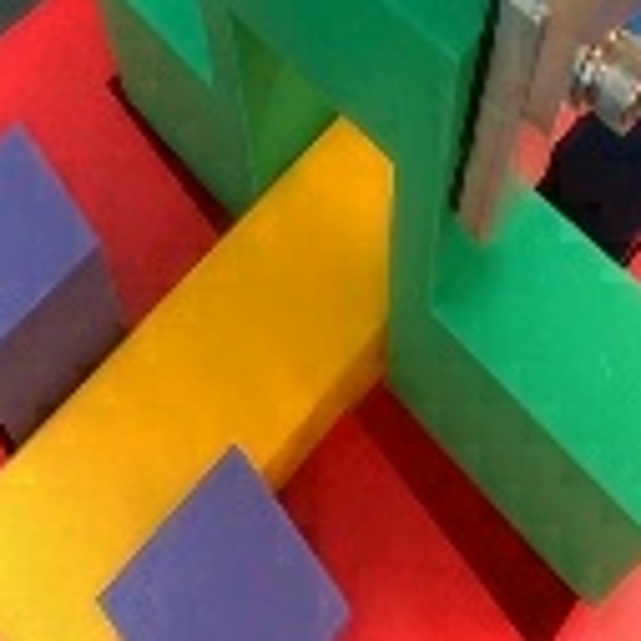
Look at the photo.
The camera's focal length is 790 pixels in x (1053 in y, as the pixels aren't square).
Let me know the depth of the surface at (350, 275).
around 18.4 cm
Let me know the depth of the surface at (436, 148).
around 12.2 cm
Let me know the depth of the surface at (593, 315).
around 15.5 cm
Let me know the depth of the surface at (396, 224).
around 14.7 cm
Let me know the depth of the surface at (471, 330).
around 15.5 cm
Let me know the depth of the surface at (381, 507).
around 19.7 cm
